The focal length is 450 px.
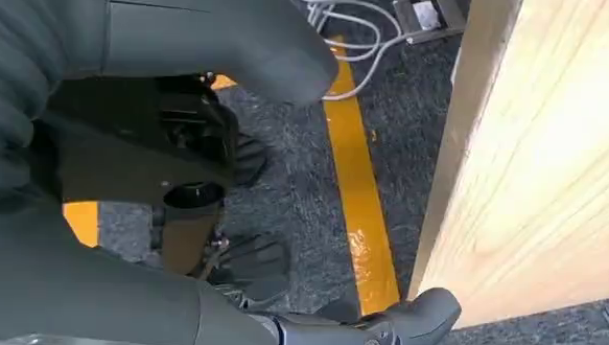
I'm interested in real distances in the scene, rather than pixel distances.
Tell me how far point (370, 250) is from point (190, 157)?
410mm

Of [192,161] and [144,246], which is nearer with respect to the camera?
[192,161]

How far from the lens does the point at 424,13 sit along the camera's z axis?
0.79m

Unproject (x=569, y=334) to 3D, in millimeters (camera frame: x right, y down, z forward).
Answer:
(367, 224, 590)

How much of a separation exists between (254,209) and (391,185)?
21.9 centimetres

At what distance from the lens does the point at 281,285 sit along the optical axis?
2.162 ft

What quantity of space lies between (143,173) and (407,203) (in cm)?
46.0

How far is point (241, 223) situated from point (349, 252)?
17.5 centimetres

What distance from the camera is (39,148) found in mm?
260

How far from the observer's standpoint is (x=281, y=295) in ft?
2.17

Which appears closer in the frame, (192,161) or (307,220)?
(192,161)

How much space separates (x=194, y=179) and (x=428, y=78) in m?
0.53

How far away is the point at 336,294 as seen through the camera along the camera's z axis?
656 mm

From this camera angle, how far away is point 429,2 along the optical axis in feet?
2.62

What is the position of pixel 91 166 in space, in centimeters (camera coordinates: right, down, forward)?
(-13.1, -0.3, 29.0)

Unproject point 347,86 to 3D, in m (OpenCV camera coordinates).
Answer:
(0.074, -0.146, 0.770)

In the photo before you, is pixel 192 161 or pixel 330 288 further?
pixel 330 288

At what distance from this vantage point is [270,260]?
67.3cm

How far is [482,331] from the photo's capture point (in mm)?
609

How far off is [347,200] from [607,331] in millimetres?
410

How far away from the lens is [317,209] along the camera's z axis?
705 millimetres
